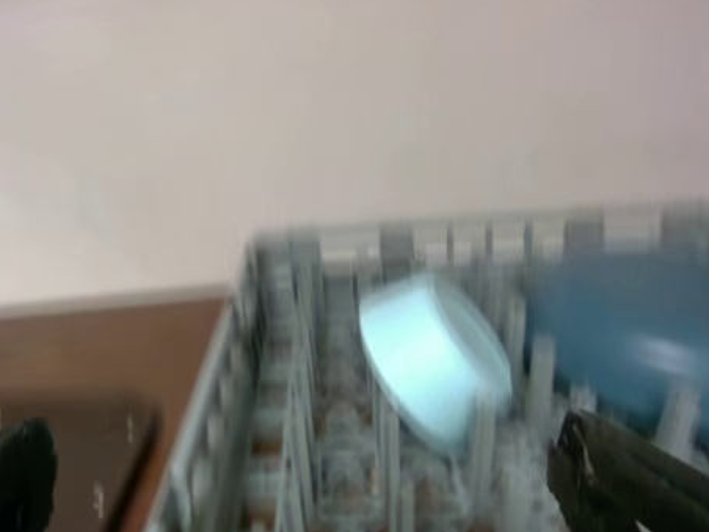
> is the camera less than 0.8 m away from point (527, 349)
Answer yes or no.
Yes.
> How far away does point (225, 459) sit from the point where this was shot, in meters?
Approximately 0.299 m.
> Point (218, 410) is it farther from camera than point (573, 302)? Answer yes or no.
No.
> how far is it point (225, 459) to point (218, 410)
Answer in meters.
Approximately 0.029 m.
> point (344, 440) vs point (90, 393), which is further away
Point (90, 393).
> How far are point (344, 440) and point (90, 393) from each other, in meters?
Approximately 0.244 m.
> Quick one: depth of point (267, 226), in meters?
Approximately 0.604 m.
